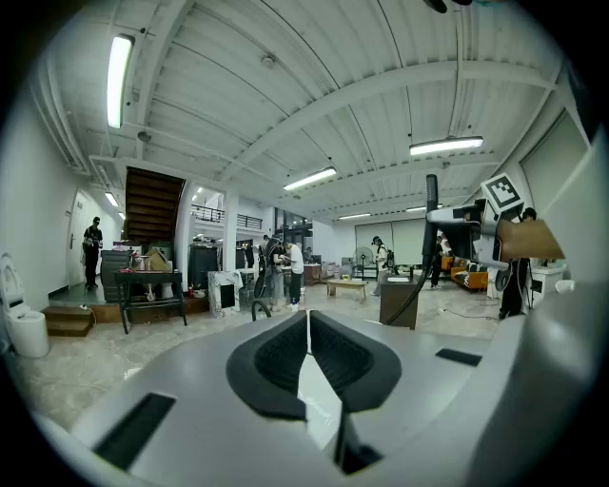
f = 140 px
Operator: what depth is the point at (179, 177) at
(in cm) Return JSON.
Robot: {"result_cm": 211.6}
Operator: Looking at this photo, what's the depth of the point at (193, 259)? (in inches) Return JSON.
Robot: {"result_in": 96.5}
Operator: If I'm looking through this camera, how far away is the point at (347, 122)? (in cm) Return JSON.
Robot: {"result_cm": 153.1}
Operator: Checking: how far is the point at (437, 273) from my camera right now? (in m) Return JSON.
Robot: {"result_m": 3.057}
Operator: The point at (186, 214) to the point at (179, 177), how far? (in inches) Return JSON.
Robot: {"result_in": 29.8}
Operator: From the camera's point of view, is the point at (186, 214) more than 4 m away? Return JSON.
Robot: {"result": false}
